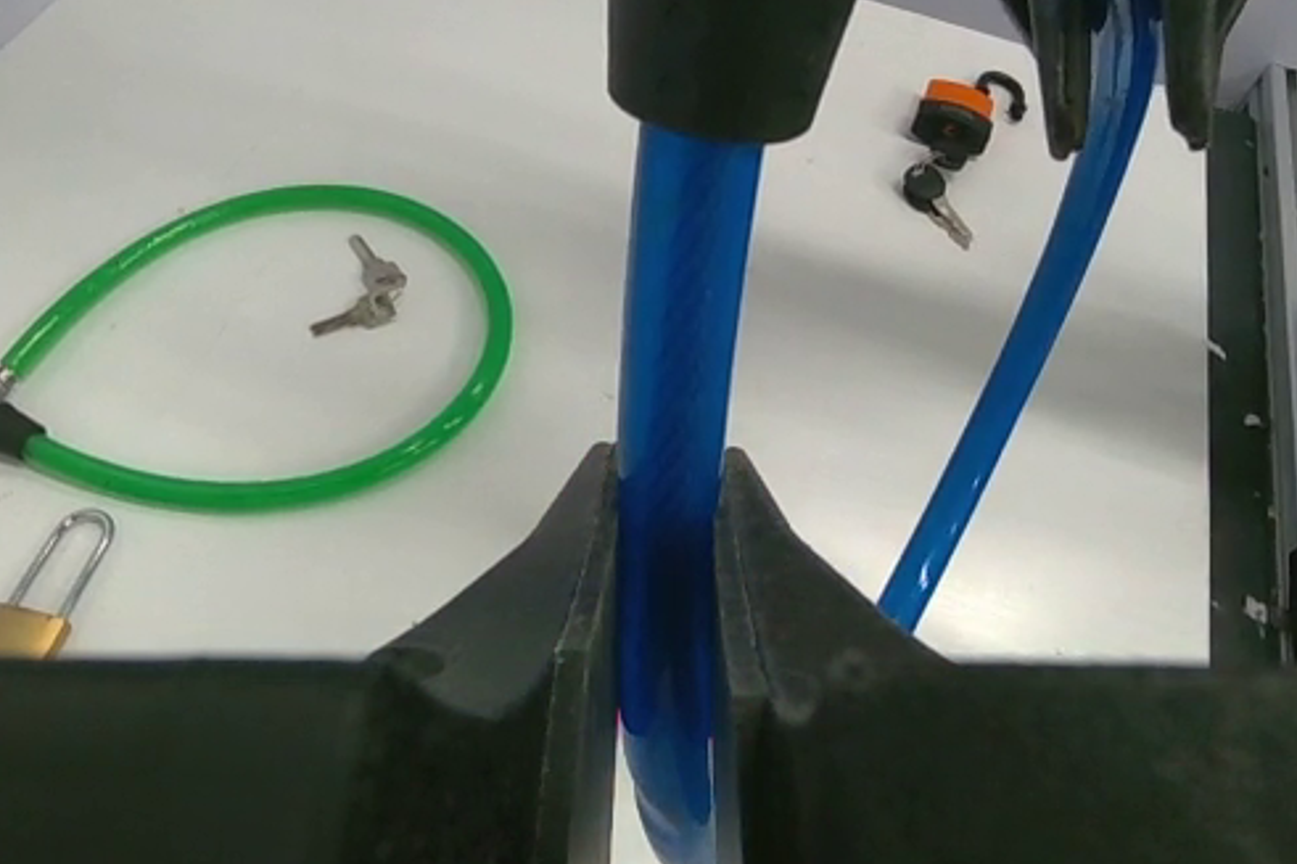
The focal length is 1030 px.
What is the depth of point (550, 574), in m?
0.10
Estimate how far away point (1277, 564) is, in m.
0.50
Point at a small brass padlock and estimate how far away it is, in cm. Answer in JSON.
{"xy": [11, 632], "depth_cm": 38.9}
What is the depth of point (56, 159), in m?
0.54
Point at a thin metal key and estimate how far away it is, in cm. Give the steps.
Position in the image: (923, 183)
Endpoints: (907, 170), (970, 233)
Size in pixels = sqrt((970 - 907)^2 + (233 - 170)^2) = 89 px
Real size: about 5.1 cm
Depth = focal length * real size / size in pixels = 1030 * 5.1 / 89 = 59.0 cm
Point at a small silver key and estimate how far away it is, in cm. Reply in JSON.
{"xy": [376, 307], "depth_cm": 50.6}
